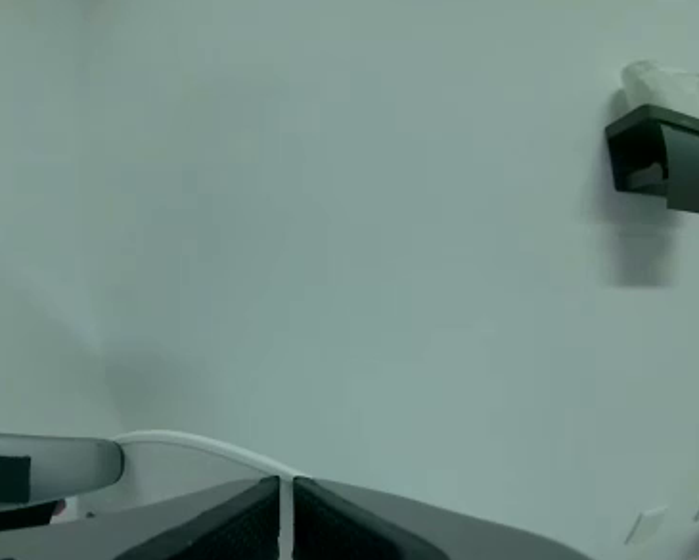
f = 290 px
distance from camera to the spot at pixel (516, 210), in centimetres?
roughly 40.5 centimetres
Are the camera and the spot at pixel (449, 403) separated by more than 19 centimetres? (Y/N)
Y
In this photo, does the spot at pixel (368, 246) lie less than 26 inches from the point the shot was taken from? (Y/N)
Y
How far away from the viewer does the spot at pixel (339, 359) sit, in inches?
roughly 17.6 inches
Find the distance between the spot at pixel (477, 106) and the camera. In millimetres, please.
roughly 403 millimetres
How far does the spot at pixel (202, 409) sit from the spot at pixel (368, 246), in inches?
roughly 17.6 inches
